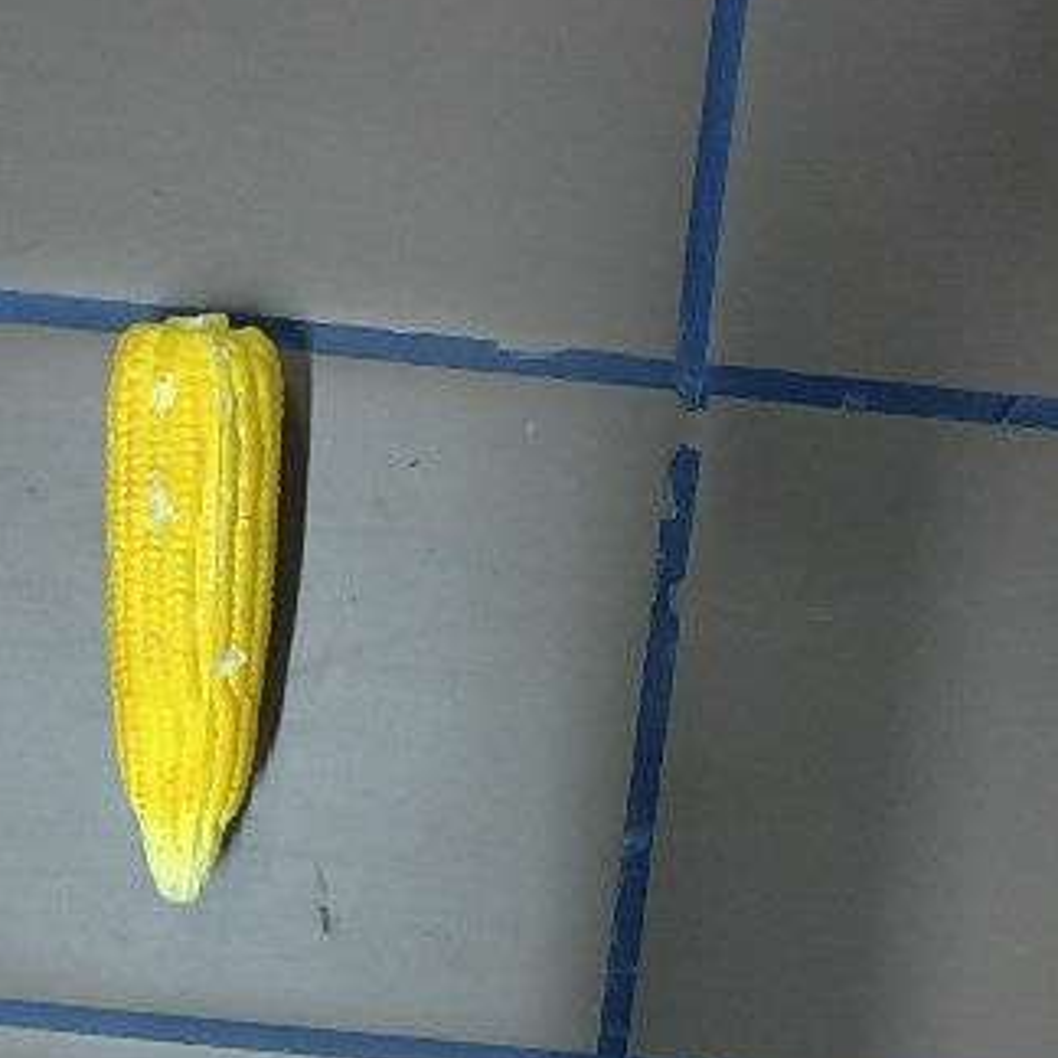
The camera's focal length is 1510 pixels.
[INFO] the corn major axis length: 18.8 cm.
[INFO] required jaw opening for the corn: 4.8 cm.
